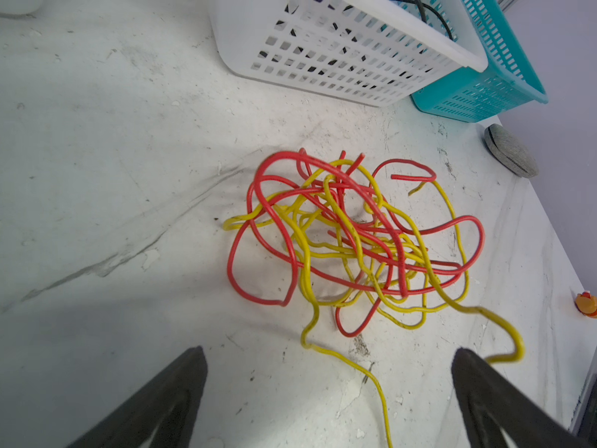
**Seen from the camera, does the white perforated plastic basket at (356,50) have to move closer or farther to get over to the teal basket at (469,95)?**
farther

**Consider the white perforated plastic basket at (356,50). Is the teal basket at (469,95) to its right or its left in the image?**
right

